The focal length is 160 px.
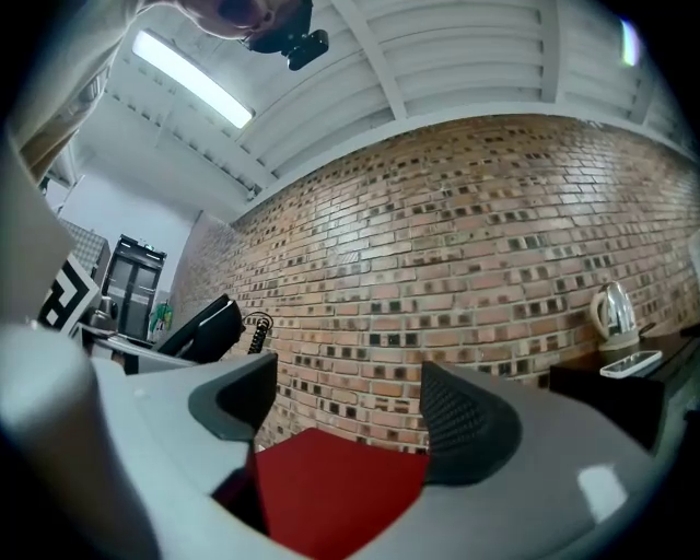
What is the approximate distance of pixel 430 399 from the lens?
0.07 meters

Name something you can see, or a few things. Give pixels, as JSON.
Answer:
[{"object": "telephone", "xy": [202, 327]}, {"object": "red table", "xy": [340, 493]}]

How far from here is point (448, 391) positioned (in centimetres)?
5.4

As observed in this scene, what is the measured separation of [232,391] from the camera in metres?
0.04
